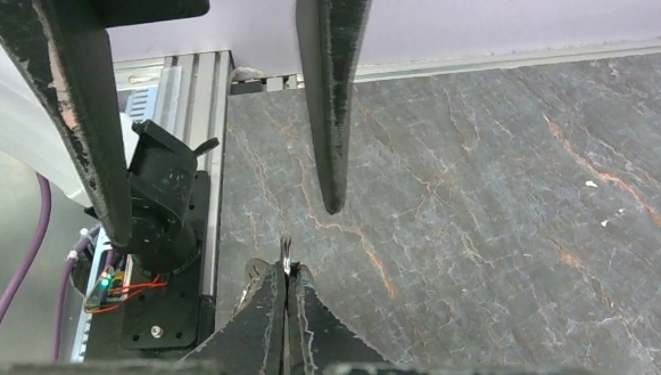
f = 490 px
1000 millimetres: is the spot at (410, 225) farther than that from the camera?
No.

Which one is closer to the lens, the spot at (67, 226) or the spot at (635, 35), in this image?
spot at (67, 226)

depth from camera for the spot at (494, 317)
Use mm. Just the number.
435

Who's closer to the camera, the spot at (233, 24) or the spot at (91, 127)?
spot at (91, 127)

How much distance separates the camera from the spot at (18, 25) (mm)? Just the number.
112

